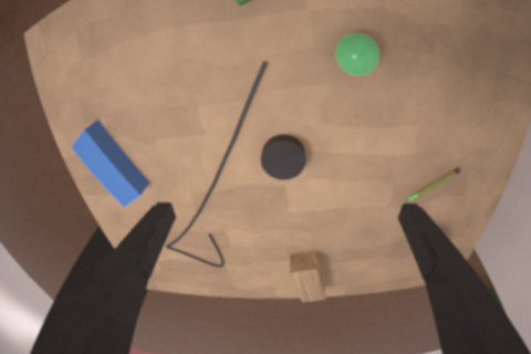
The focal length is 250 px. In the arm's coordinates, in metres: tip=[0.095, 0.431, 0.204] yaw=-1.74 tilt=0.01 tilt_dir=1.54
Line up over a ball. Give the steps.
Ball: at (357, 54)
Where the gripper would land: (289, 84)
Offset right in the picture ≈ 0.060 m
Offset up in the picture ≈ 0.041 m
Picture right, in the arm's axes = (cos(yaw), sin(yaw)) = (cos(-1.74), sin(-1.74)) = (-0.168, -0.986)
Picture up, in the arm's axes = (-sin(yaw), cos(yaw)) = (0.986, -0.168)
Move = offset right × picture right + offset up × picture up = 0.060 × (-0.168, -0.986) + 0.041 × (0.986, -0.168) = (0.030, -0.066) m
Target = tip + move = (0.095, 0.431) + (0.030, -0.066) = (0.125, 0.365) m
Length of the move = √(0.030² + (-0.066)²) = 0.072 m
Lined up before moving (within 0.02 m)? 0.072 ≥ 0.02, so no
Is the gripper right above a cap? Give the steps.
Cap: at (283, 157)
Where the gripper would land: (289, 84)
Offset right in the picture ≈ -0.006 m
Offset up in the picture ≈ -0.081 m
Picture right, in the arm's axes = (cos(yaw), sin(yaw)) = (cos(-1.74), sin(-1.74)) = (-0.168, -0.986)
Picture up, in the arm's axes = (-sin(yaw), cos(yaw)) = (0.986, -0.168)
Move = offset right × picture right + offset up × picture up = -0.006 × (-0.168, -0.986) + (-0.081) × (0.986, -0.168) = (-0.079, 0.020) m
Target = tip + move = (0.095, 0.431) + (-0.079, 0.020) = (0.016, 0.451) m
Length of the move = √((-0.079)² + 0.020²) = 0.081 m
Lined up (within 0.02 m)? 0.081 ≥ 0.02, so no
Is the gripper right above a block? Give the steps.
Block: at (110, 164)
Where the gripper would land: (289, 84)
Offset right in the picture ≈ -0.237 m
Offset up in the picture ≈ -0.080 m
Picture right, in the arm's axes = (cos(yaw), sin(yaw)) = (cos(-1.74), sin(-1.74)) = (-0.168, -0.986)
Picture up, in the arm's axes = (-sin(yaw), cos(yaw)) = (0.986, -0.168)
Move = offset right × picture right + offset up × picture up = -0.237 × (-0.168, -0.986) + (-0.080) × (0.986, -0.168) = (-0.039, 0.247) m
Target = tip + move = (0.095, 0.431) + (-0.039, 0.247) = (0.056, 0.678) m
Length of the move = √((-0.039)² + 0.247²) = 0.250 m
Lined up (within 0.02 m)? 0.250 ≥ 0.02, so no
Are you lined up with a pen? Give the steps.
Pen: at (435, 184)
Where the gripper would land: (289, 84)
Offset right in the picture ≈ 0.208 m
Offset up in the picture ≈ -0.122 m
Picture right, in the arm's axes = (cos(yaw), sin(yaw)) = (cos(-1.74), sin(-1.74)) = (-0.168, -0.986)
Picture up, in the arm's axes = (-sin(yaw), cos(yaw)) = (0.986, -0.168)
Move = offset right × picture right + offset up × picture up = 0.208 × (-0.168, -0.986) + (-0.122) × (0.986, -0.168) = (-0.155, -0.185) m
Target = tip + move = (0.095, 0.431) + (-0.155, -0.185) = (-0.060, 0.246) m
Length of the move = √((-0.155)² + (-0.185)²) = 0.241 m
Lined up (within 0.02 m)? 0.241 ≥ 0.02, so no
